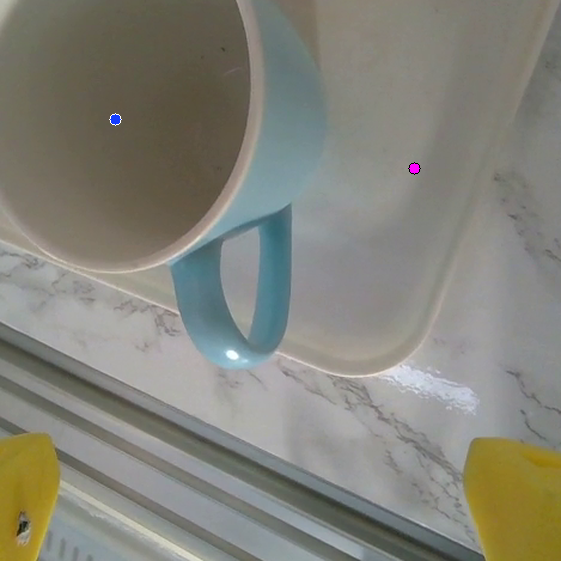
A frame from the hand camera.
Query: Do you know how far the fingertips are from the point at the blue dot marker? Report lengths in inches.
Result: About 4.7 inches straight-line.
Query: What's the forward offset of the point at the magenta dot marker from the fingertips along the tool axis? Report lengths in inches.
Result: Approximately 4.4 inches.
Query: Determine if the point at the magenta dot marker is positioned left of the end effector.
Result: No.
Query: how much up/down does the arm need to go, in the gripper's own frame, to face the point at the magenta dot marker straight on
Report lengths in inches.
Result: 1.4 inches up in the wrist view.
